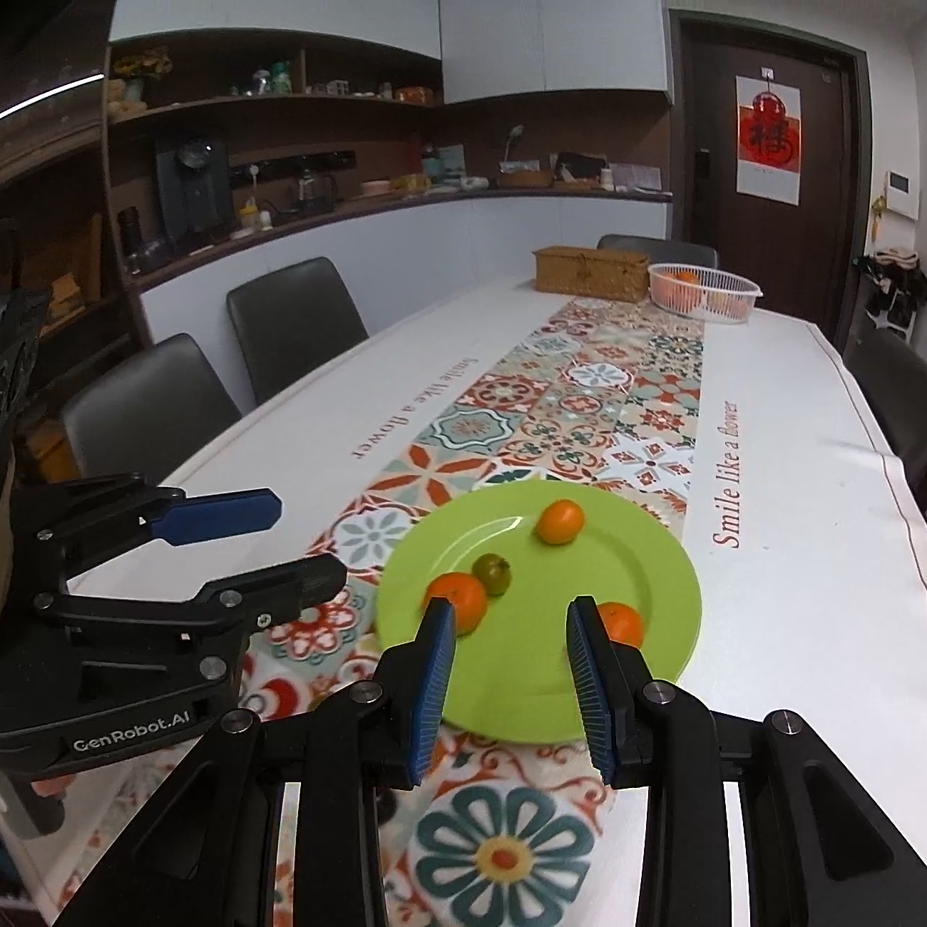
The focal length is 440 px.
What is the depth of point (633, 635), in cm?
24.0
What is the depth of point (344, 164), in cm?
143.0
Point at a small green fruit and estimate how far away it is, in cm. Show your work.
Location: (493, 572)
Endpoints: (482, 555), (506, 592)
Span in pixels = sqrt((506 - 482)^2 + (592 - 555)^2) = 44 px
Physical span ≈ 3.0 cm
Depth = focal length * physical span / span in pixels = 440 * 3.0 / 44 = 30.0 cm
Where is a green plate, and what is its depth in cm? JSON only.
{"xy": [639, 557], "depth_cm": 31.2}
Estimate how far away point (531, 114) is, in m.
1.565
